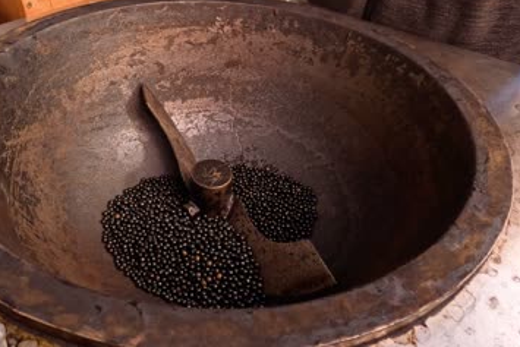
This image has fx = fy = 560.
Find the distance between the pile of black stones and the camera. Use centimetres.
66.4 cm
